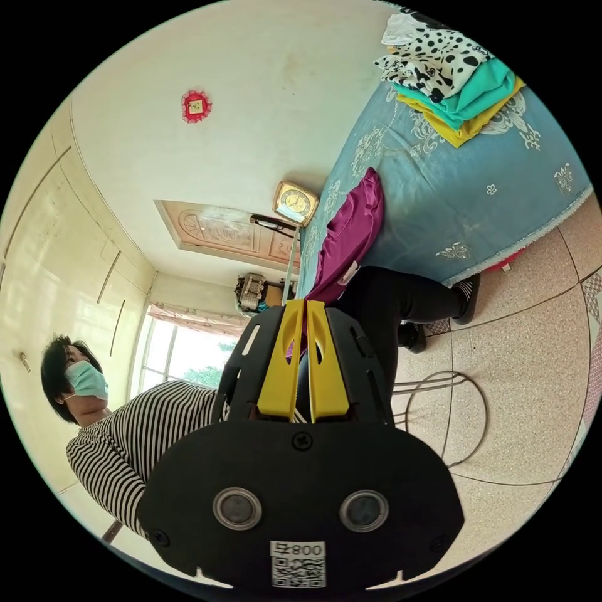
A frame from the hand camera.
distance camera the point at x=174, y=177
1.184 m.
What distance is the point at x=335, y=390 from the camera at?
0.066 m.
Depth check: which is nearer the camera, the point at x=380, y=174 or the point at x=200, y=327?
The point at x=380, y=174.
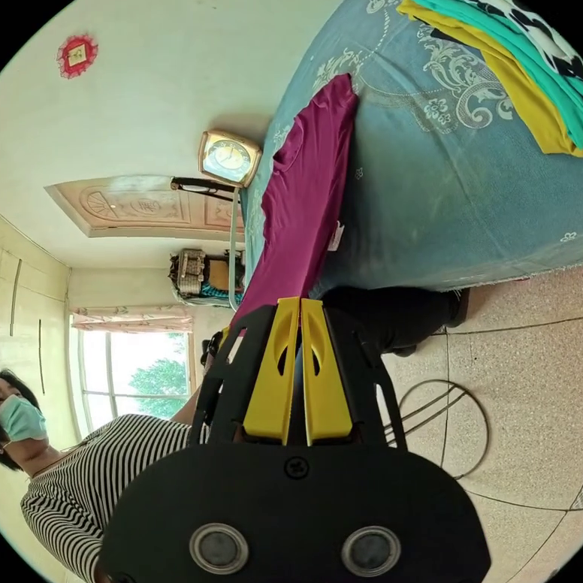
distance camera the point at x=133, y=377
2.869 m.
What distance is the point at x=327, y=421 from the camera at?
0.059 m.
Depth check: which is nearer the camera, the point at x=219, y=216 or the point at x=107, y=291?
The point at x=219, y=216.
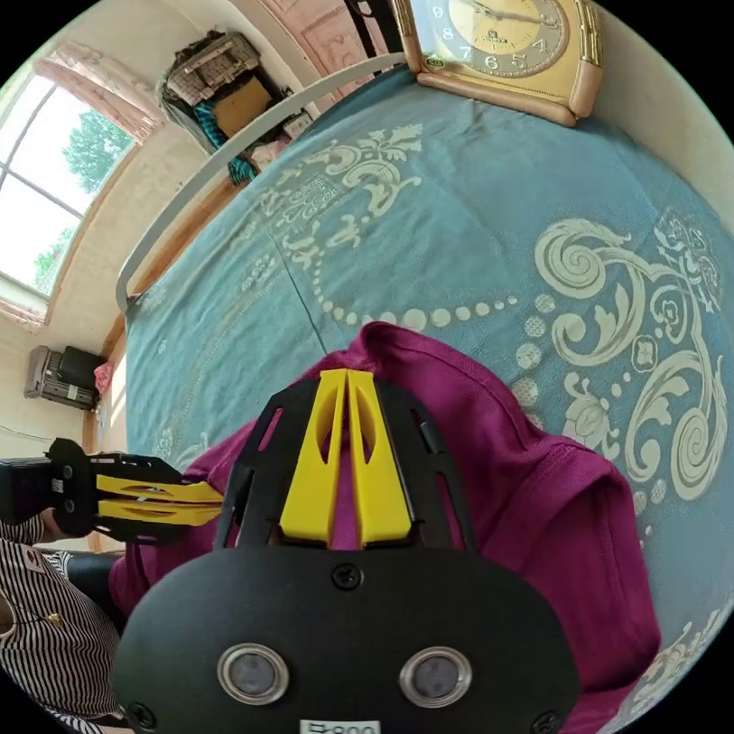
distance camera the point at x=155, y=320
0.398 m.
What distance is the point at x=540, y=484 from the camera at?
0.116 m.
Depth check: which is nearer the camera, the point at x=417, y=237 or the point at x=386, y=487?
The point at x=386, y=487.
